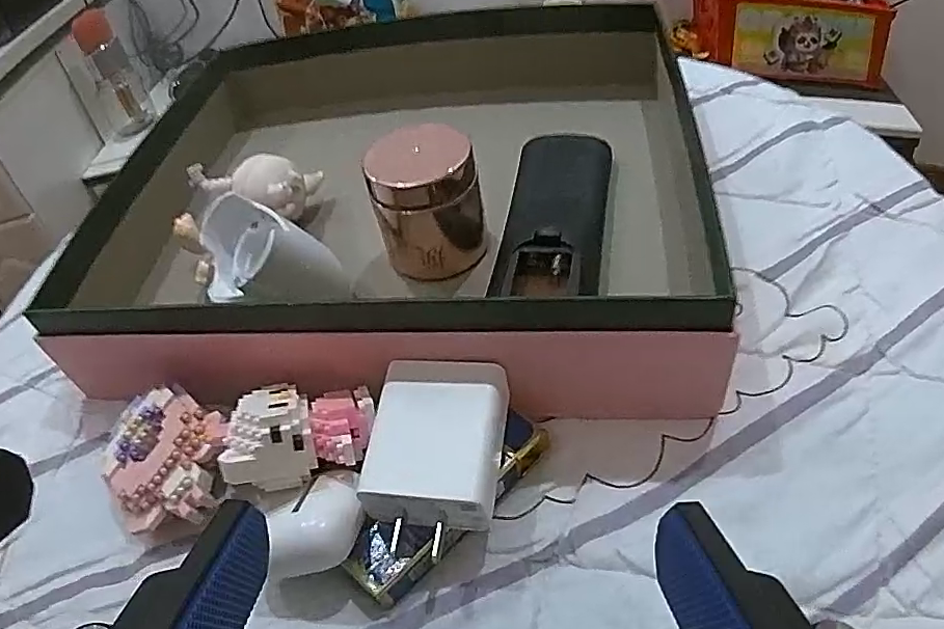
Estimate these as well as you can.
[request] Would pulling the shallow pink box seen at (228, 359) to the right bring it closer to the centre of the photo?
(A) yes
(B) no
[reply] A
[request] When the white earbud case seen at (313, 535) is dragged toward the photo's centre, which side of it leads, left or right?
(A) right
(B) left
[reply] A
[request] A horizontal line sweeps up the photo from the bottom edge. Which of the small glossy packet seen at (399, 561) or the upright rose-gold jar does it touch first?
(A) the upright rose-gold jar
(B) the small glossy packet
[reply] B
[request] To protect a centred gripper from the white earbud case seen at (313, 535), on which side should a bumper pad go, left or right?
(A) right
(B) left
[reply] B
